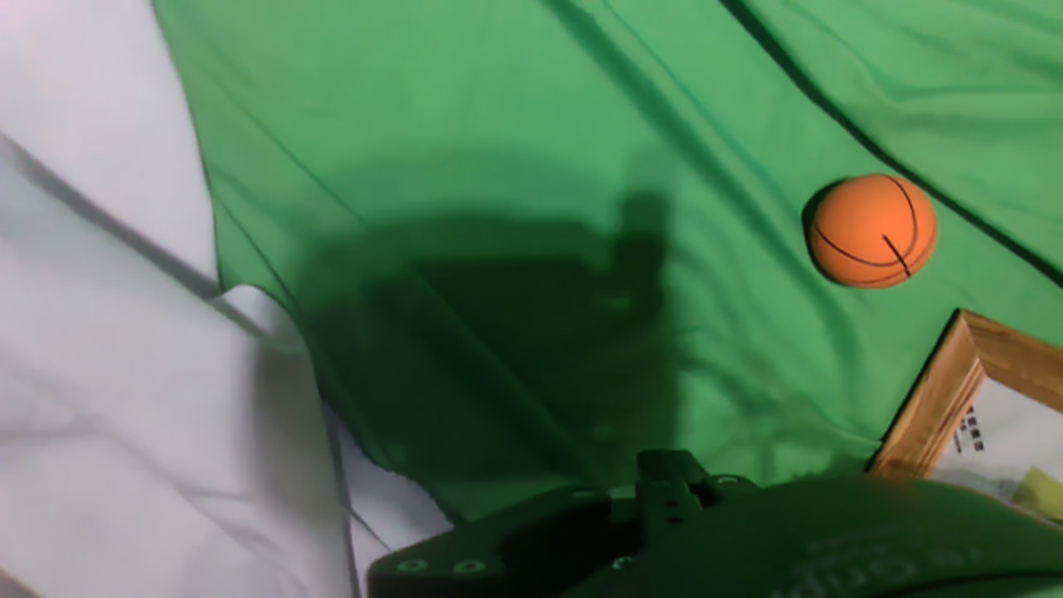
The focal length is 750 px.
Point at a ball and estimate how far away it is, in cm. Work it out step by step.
Location: (872, 235)
Edge pixels: (873, 175), (873, 288)
Size in pixels = 288 - 175 = 113 px
Real size ≈ 5.7 cm
Depth = focal length × real size / size in pixels = 750 × 5.7 / 113 = 37.8 cm
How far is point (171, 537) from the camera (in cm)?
37.2
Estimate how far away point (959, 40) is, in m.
0.40
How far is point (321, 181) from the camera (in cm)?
38.6
